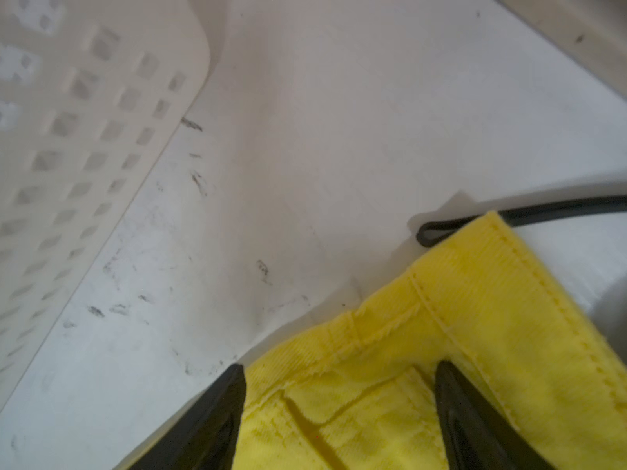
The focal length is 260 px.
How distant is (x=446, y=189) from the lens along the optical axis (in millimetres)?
90

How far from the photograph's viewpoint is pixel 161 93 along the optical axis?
9.7 centimetres

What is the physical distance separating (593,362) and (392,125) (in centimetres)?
9.4

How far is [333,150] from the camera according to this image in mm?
101

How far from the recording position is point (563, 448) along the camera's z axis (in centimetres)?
7.8

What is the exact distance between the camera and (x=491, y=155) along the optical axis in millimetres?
85

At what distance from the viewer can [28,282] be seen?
0.346ft

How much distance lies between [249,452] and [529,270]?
0.397ft

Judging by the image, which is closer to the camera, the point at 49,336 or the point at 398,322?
the point at 398,322

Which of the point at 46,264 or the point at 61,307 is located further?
the point at 61,307

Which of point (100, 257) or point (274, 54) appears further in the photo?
point (100, 257)

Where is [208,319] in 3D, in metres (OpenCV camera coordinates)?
(-0.045, 0.034, 0.120)

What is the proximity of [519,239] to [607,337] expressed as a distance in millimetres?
43

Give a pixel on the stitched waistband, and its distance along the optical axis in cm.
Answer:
[483,345], 8.4 cm

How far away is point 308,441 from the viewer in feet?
0.336

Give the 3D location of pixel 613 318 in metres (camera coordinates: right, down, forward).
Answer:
(0.097, 0.025, 0.077)

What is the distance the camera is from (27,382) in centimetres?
15.1
